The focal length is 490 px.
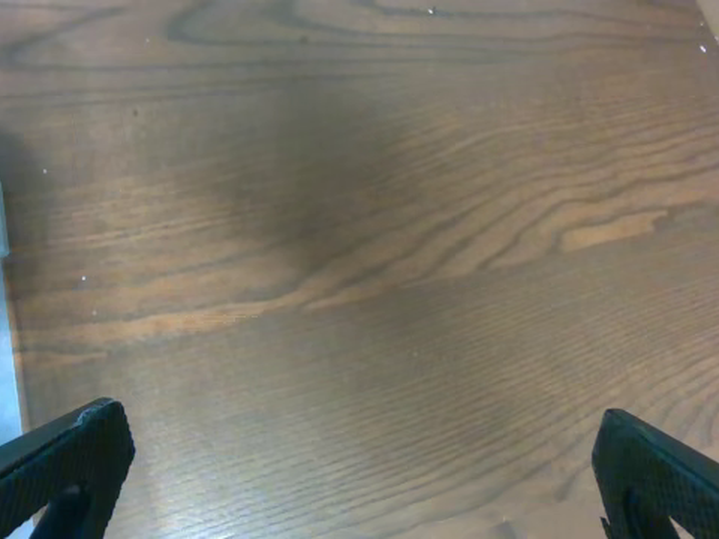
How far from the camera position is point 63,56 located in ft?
1.252

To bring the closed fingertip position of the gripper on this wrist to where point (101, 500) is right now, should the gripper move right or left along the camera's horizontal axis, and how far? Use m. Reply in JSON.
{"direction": "left", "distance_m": 0.046}

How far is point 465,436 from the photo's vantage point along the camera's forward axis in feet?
1.165

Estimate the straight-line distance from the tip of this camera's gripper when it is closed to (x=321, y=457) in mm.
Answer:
258

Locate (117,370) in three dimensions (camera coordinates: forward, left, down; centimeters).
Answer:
(32.5, 16.3, 6.8)

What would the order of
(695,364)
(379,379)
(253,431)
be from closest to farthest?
(253,431), (379,379), (695,364)

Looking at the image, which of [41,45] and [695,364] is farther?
[695,364]

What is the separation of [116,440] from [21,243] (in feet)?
1.032

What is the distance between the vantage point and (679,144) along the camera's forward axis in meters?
0.470

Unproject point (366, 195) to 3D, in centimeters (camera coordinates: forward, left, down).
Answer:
(39.5, -0.5, -6.0)

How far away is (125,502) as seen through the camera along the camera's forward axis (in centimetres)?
30.5

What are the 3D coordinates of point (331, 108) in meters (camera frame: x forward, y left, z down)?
(0.412, 0.024, -0.137)

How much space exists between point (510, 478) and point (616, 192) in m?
0.269

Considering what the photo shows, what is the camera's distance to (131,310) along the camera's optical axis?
0.337 m

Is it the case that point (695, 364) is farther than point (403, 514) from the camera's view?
Yes

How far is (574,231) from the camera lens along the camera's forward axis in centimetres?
42.1

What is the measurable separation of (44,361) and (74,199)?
117mm

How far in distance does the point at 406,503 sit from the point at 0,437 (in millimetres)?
266

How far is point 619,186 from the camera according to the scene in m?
0.443

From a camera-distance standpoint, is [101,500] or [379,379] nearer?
[101,500]

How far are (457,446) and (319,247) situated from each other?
17.9cm

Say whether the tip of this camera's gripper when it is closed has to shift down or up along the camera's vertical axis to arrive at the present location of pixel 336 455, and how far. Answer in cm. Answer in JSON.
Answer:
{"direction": "down", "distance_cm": 9.4}

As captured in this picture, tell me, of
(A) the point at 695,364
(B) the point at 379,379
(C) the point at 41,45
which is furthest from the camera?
(A) the point at 695,364

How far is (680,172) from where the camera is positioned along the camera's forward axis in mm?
460

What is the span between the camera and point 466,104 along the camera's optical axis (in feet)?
1.438

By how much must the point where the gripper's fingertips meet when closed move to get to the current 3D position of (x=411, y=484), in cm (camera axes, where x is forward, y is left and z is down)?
(24.4, -3.7, 11.6)

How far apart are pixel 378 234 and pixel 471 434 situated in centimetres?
16.6
